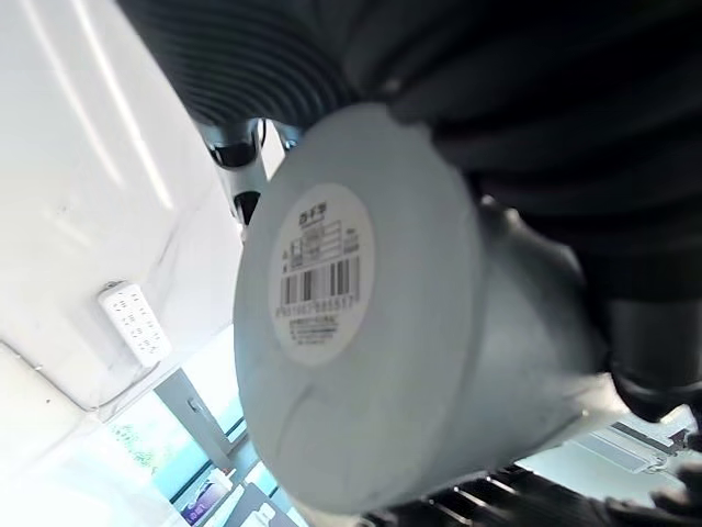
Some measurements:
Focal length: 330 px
true distance the spot at pixel column 219, row 75 to the spot at pixel column 276, row 101 (meters):
0.014
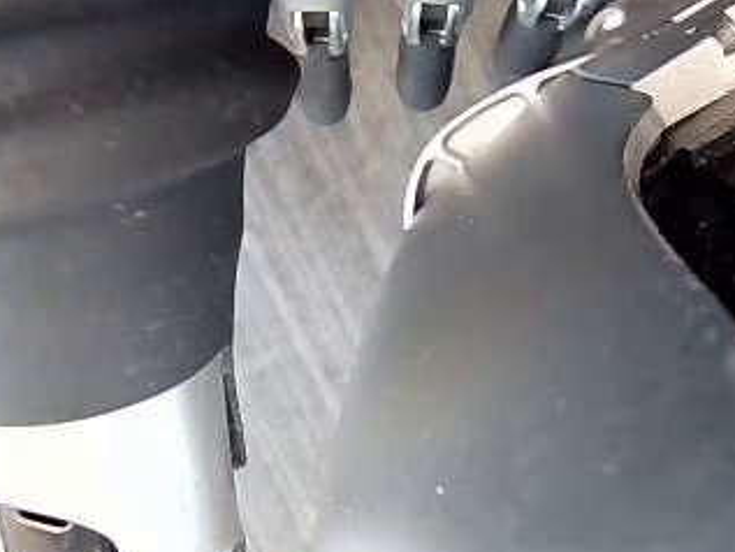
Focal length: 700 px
true distance the spot at pixel column 399, row 158 to the spot at pixel column 198, row 400 (meters):
0.538
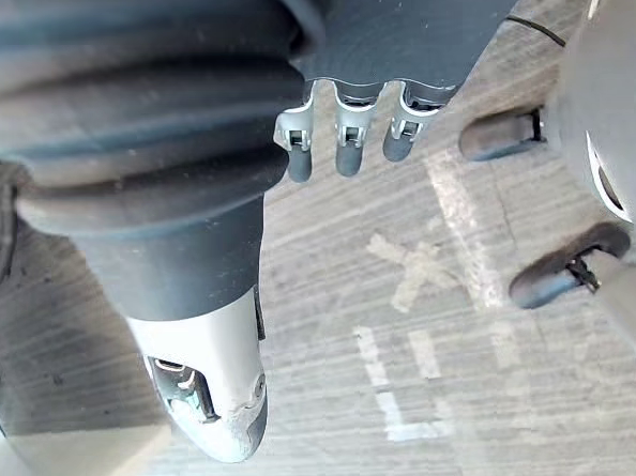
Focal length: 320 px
true distance the spot at pixel column 530, row 357 to the spot at pixel column 138, row 68 (meters):
0.760
